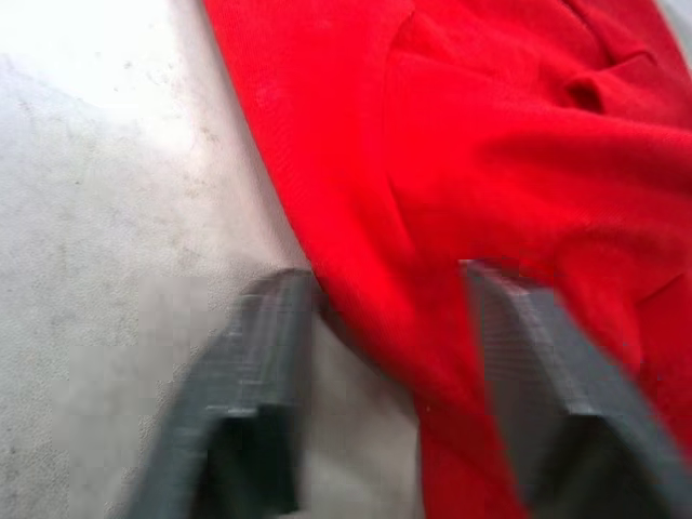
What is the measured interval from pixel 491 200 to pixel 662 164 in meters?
0.05

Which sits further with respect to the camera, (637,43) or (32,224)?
(637,43)

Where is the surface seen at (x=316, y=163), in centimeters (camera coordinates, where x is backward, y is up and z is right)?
(-9.8, 2.1, -0.7)

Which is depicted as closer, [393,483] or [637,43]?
[393,483]

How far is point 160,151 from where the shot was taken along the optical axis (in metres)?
0.10

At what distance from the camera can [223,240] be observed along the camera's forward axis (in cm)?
9.7

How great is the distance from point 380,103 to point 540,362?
0.07 metres

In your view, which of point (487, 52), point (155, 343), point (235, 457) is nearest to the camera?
point (235, 457)

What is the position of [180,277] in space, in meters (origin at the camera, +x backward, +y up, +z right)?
(-0.091, -0.004, -0.036)

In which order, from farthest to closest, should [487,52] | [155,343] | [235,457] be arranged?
[487,52] → [155,343] → [235,457]

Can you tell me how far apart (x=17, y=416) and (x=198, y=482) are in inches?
1.60

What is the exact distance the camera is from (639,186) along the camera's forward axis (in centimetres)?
10.8

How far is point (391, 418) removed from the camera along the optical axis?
10.4 cm

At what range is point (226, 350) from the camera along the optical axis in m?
0.07

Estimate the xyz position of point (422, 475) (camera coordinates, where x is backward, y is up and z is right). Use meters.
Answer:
(-0.106, -0.055, 0.019)

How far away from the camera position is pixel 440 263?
0.10 m

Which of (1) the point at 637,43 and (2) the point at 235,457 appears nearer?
(2) the point at 235,457

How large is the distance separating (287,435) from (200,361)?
0.02 m

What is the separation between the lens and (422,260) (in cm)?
10.2

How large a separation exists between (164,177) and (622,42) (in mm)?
165

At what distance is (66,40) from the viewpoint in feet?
0.30

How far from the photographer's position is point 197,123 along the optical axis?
101 mm
